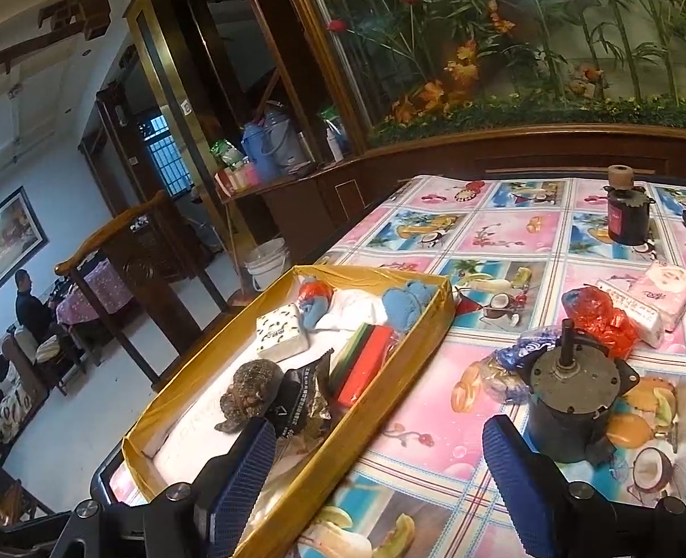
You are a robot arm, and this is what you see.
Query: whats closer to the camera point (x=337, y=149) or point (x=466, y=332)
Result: point (x=466, y=332)
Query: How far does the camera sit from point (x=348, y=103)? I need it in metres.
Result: ~1.47 metres
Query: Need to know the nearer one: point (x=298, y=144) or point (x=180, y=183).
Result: point (x=298, y=144)
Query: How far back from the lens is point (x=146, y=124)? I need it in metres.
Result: ~3.45 metres
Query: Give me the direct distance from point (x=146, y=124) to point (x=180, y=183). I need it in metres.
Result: ~0.91 metres
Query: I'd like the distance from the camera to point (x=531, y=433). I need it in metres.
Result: ~0.19 metres
